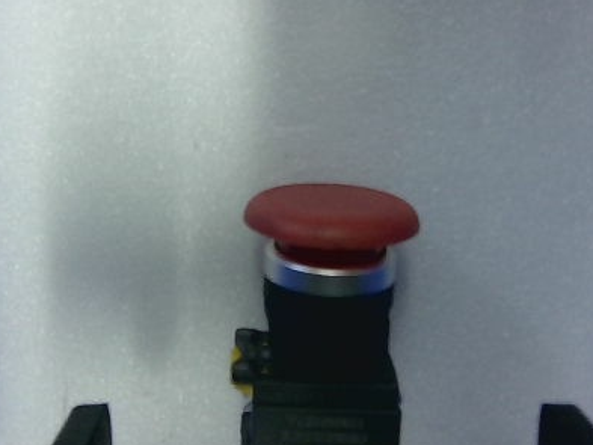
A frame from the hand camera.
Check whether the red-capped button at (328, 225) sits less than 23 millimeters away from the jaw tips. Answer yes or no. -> No.
